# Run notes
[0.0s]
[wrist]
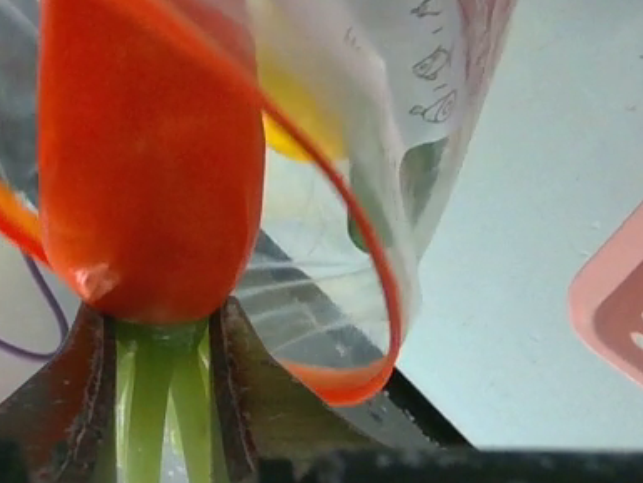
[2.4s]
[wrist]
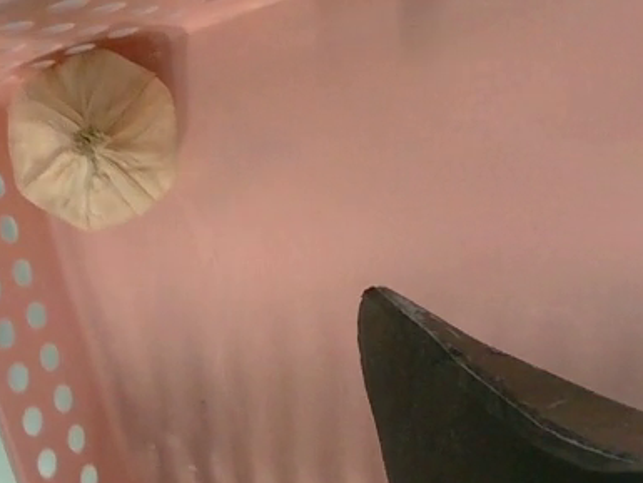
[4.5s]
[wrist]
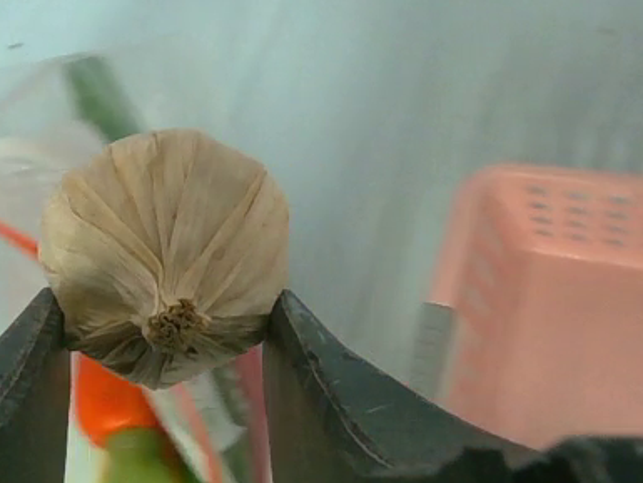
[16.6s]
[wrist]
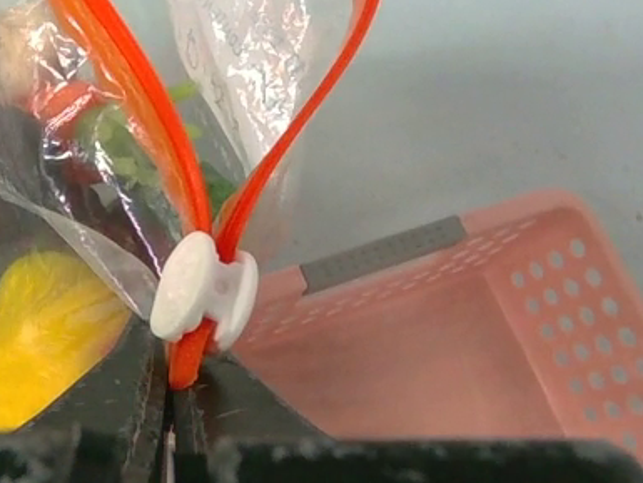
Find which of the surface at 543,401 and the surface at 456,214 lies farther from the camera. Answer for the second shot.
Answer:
surface at 456,214
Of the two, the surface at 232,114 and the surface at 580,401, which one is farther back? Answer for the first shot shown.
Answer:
surface at 580,401
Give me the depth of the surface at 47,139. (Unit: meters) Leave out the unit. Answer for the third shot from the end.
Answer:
0.179
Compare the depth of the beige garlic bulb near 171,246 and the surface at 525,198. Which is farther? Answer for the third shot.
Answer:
surface at 525,198
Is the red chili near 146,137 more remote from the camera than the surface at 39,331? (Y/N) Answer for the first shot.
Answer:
N.
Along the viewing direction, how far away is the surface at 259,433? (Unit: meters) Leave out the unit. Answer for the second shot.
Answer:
0.232
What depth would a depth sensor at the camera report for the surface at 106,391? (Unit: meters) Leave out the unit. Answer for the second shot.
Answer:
0.245
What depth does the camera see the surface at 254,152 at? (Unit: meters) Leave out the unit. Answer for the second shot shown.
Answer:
0.208
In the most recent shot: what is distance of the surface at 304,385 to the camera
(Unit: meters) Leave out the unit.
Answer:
0.375
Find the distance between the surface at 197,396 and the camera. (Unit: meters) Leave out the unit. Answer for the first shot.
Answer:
0.128
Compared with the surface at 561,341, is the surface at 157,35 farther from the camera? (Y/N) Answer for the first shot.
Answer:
N.
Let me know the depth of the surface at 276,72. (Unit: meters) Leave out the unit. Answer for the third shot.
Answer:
0.476
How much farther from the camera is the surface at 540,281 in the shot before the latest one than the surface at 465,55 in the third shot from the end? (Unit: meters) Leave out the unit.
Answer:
0.193
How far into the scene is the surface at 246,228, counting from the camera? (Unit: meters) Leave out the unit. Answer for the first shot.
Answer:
0.121
